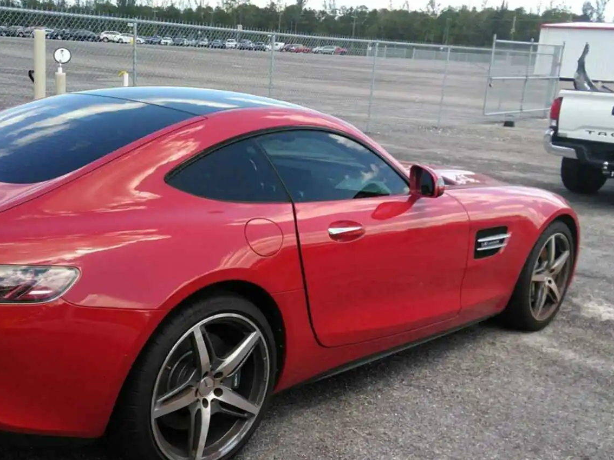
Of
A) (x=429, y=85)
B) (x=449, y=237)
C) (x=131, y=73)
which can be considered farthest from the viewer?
(x=429, y=85)

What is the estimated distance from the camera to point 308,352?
3.45 metres

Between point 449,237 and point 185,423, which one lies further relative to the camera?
point 449,237

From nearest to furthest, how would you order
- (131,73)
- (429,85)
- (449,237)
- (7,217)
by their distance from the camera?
(7,217)
(449,237)
(131,73)
(429,85)

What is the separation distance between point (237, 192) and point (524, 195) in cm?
229

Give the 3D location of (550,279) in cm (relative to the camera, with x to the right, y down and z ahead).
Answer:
(152, 32, 520)

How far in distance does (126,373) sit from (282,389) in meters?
0.93

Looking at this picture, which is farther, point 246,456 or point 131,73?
point 131,73

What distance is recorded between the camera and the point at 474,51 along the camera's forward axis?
70.1ft

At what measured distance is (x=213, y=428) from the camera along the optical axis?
3202mm

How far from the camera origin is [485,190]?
4.66 m

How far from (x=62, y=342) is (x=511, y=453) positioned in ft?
6.80

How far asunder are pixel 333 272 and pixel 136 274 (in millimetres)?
1050

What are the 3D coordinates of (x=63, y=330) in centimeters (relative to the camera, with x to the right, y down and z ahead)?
(-78, 32, 251)

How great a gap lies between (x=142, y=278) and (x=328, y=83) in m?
16.9

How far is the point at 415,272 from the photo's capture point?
3.96 metres

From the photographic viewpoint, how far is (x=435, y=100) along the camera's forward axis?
24854 mm

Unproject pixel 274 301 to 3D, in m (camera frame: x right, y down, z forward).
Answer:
(-0.13, 0.29, 3.20)

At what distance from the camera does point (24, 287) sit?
2461mm

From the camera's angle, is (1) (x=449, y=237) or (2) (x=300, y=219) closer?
(2) (x=300, y=219)

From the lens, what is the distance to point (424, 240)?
3.99 meters

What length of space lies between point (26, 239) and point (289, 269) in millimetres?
1102

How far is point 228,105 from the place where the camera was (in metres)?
3.65
